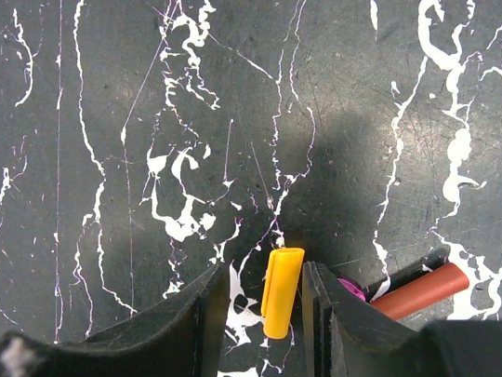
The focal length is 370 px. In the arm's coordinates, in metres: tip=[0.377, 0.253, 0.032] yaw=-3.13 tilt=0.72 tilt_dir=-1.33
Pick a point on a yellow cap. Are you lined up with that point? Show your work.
Yellow cap: pixel (282, 291)
Spot straight below the gripper: (269, 262)
Error right in the image ≈ 0.006 m
Error up in the image ≈ -0.013 m
Image right, in the arm's axes = (cos(yaw), sin(yaw)) = (cos(-3.13), sin(-3.13)) = (-1.000, -0.012)
Image up, in the arm's axes = (-sin(yaw), cos(yaw)) = (0.012, -1.000)
Move = error right · image right + error up · image up = 0.006 · (-1.000, -0.012) + (-0.013) · (0.012, -1.000) = (-0.006, 0.013) m
Goal = tip + move = (0.377, 0.253) + (-0.006, 0.013) = (0.371, 0.266) m
Distance to move = √((-0.006)² + 0.013²) = 0.014 m
Lined up (within 0.02 m)? 0.014 < 0.02, so yes
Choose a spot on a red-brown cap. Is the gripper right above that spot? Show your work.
Red-brown cap: pixel (420, 291)
Spot straight below the gripper: (269, 262)
Error right in the image ≈ 0.062 m
Error up in the image ≈ -0.008 m
Image right, in the arm's axes = (cos(yaw), sin(yaw)) = (cos(-3.13), sin(-3.13)) = (-1.000, -0.012)
Image up, in the arm's axes = (-sin(yaw), cos(yaw)) = (0.012, -1.000)
Move = error right · image right + error up · image up = 0.062 · (-1.000, -0.012) + (-0.008) · (0.012, -1.000) = (-0.062, 0.007) m
Goal = tip + move = (0.377, 0.253) + (-0.062, 0.007) = (0.315, 0.260) m
Distance to move = √((-0.062)² + 0.007²) = 0.062 m
Lined up (within 0.02 m)? 0.062 ≥ 0.02, so no
